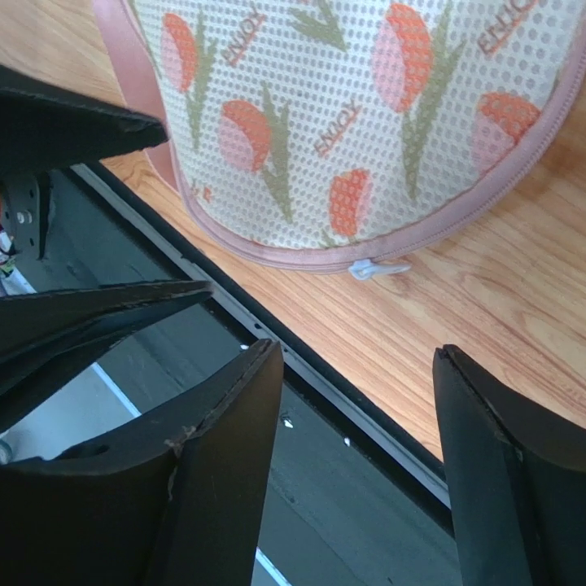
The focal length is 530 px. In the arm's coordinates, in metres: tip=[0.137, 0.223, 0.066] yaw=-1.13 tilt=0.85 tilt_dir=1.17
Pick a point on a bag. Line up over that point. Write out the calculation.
Bag: at (360, 115)
Going straight down, the gripper lands at: (447, 304)
Error right in the picture ≈ -0.020 m
Error up in the picture ≈ 0.066 m
Picture right, in the arm's axes = (cos(yaw), sin(yaw)) = (cos(-1.13), sin(-1.13)) = (0.427, -0.904)
Picture up, in the arm's axes = (-sin(yaw), cos(yaw)) = (0.904, 0.427)
Move = error right × picture right + error up × picture up = -0.020 × (0.427, -0.904) + 0.066 × (0.904, 0.427) = (0.051, 0.046) m
Goal = tip + move = (0.137, 0.223) + (0.051, 0.046) = (0.188, 0.269) m
Distance to move = √(0.051² + 0.046²) = 0.069 m
Lined up before the move (within 0.02 m)? 0.069 ≥ 0.02, so no
